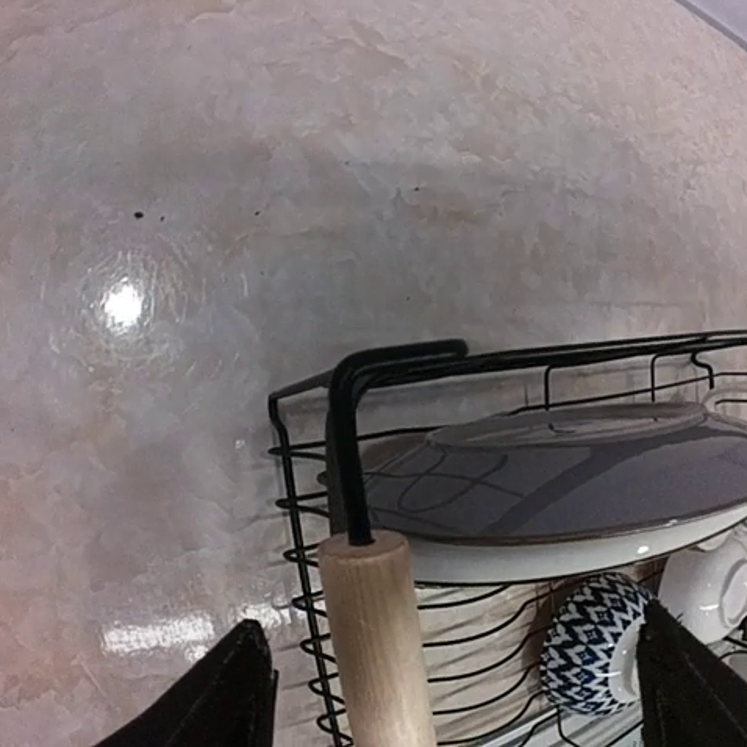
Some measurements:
**Question:** Ignoring left-right and up-down, how far ahead of the fingers along the gripper's axis is the white bowl seen at (x=707, y=586)? Use a full sentence.
**Answer:** Along where the gripper points, the separation between its tips and the white bowl seen at (x=707, y=586) is 21.0 centimeters.

**Question:** Along the viewing direction, how far away is the blue-patterned bowl seen at (x=589, y=649)? Use a full sentence.
**Answer:** Along the camera's viewing axis, the blue-patterned bowl seen at (x=589, y=649) is 33.4 centimeters out.

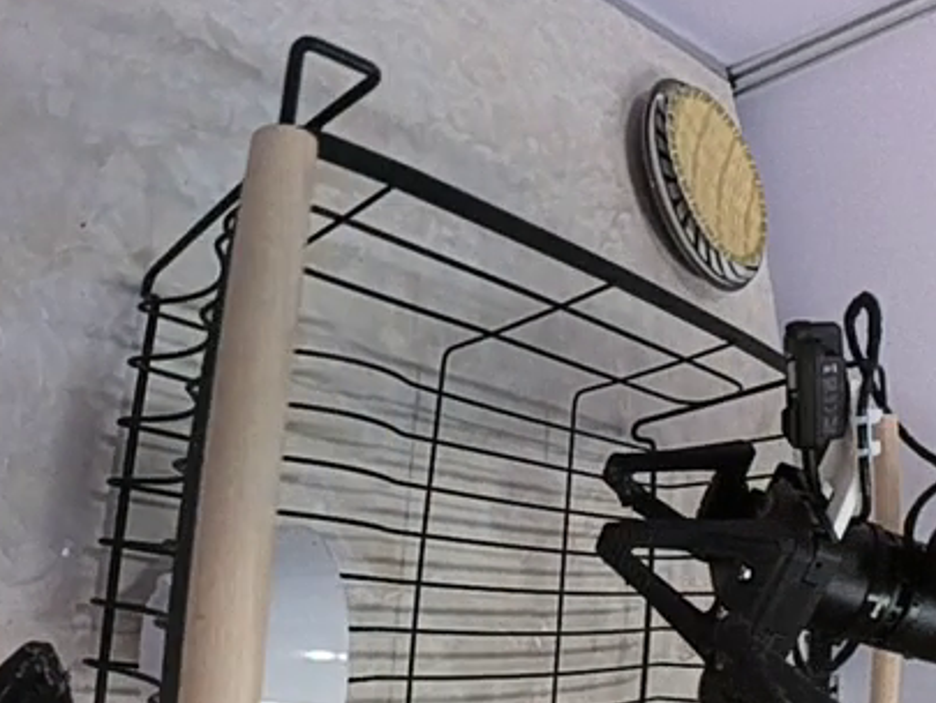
**Question:** Ignoring left-right and up-down, how far ahead of the fingers along the gripper's axis is the white bowl seen at (x=303, y=697)? Use a full sentence.
**Answer:** Along where the gripper points, the separation between its tips and the white bowl seen at (x=303, y=697) is 10.2 centimeters.

